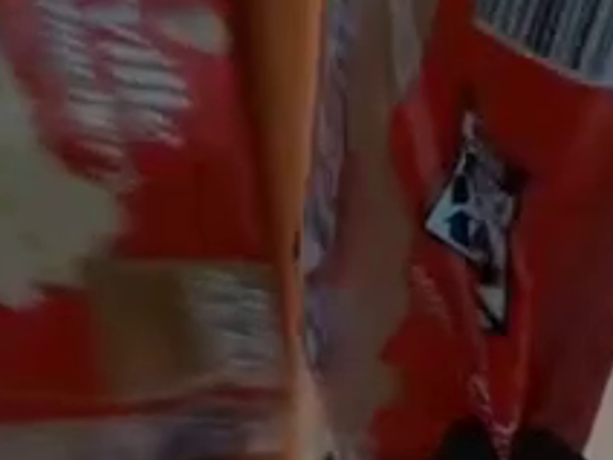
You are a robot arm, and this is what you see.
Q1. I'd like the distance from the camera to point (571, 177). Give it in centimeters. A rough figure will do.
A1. Its depth is about 10 cm.

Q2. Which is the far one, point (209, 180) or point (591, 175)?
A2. It's point (209, 180).

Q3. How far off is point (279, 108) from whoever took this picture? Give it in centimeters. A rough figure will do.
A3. Its depth is about 19 cm.

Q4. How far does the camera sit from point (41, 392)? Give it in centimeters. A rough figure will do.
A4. About 16 cm from the camera.

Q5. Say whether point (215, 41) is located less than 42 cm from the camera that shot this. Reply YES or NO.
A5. YES

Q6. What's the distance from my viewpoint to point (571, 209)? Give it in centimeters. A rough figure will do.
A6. It's 10 cm away.

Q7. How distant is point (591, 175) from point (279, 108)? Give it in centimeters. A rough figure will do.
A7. Estimated: 9 cm.

